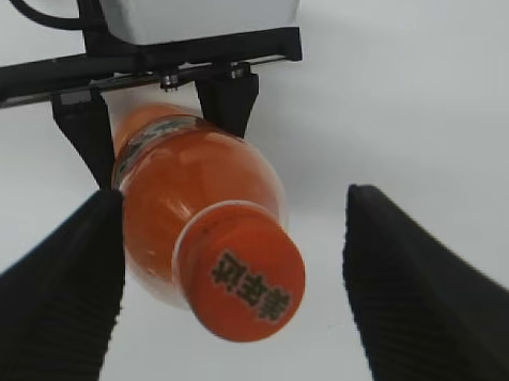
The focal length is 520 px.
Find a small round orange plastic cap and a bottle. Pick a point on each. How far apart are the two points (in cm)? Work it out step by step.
Small round orange plastic cap: pixel (240, 266), depth ≈ 12.2 cm
Bottle: pixel (210, 248), depth ≈ 12.2 cm
Offset in the image plane ≈ 0.8 cm
Depth offset = 12.2 − 12.2 = 0.0 cm
Distance = √(offset in the image plane² + depth offset²) = √(0.8² + 0.0²) = 0.8 cm
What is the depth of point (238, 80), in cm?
26.3
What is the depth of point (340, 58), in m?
0.374
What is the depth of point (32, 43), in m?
0.326
